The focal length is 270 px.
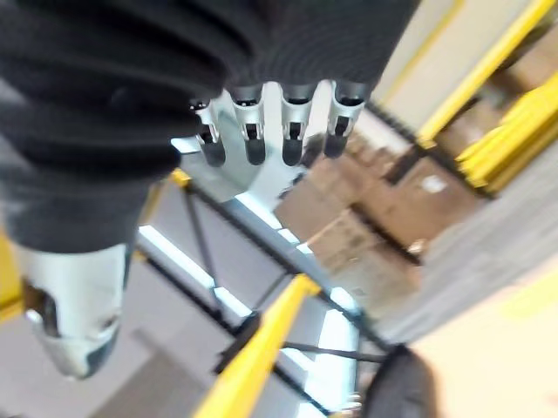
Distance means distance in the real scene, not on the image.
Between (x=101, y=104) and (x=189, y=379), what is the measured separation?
154.5cm

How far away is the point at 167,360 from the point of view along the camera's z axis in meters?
1.351

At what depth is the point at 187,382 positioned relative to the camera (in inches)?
52.46

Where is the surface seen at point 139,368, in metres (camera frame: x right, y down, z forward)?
(-0.566, 0.658, 1.250)

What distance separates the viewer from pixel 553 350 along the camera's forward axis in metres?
0.303

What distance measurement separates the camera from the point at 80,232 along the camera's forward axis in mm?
117

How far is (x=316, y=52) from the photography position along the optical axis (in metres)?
0.072

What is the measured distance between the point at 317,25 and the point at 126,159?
0.195 feet

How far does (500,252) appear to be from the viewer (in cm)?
153.3

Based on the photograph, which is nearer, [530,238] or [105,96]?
[105,96]

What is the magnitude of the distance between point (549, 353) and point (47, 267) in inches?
18.69

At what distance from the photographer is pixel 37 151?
0.067m

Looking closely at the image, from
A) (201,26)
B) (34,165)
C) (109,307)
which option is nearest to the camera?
(201,26)

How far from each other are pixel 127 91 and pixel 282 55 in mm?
40

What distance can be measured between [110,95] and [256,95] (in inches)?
4.91

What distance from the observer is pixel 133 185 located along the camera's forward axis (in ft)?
0.272

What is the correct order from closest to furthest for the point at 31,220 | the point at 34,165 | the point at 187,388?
the point at 34,165 < the point at 31,220 < the point at 187,388

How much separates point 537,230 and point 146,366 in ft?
6.691

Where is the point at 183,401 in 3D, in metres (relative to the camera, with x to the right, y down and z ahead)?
(-0.369, 0.815, 1.261)

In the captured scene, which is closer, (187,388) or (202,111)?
(202,111)

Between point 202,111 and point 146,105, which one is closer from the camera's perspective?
point 146,105

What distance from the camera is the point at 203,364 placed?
1.444 metres

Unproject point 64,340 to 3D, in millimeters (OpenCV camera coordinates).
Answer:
(-118, 69, 163)
